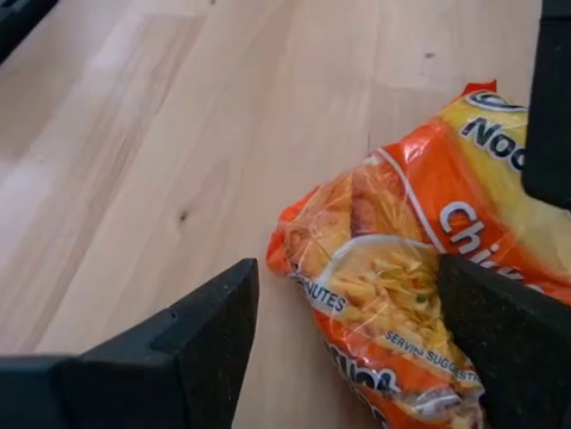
I want to know how far the surface at [23, 279] is from the camera. Reply in plain English. It's about 16.5 centimetres away.
what depth is the surface at [476, 390] at
Reply in plain English. Maybe 9.3 centimetres.
From where the camera stands, is the surface at [112, 222] or the surface at [558, 236] closer? Reply in plain English. The surface at [558, 236] is the nearer one.
The surface at [148, 209] closer than 40 centimetres to the lens? Yes or no? yes
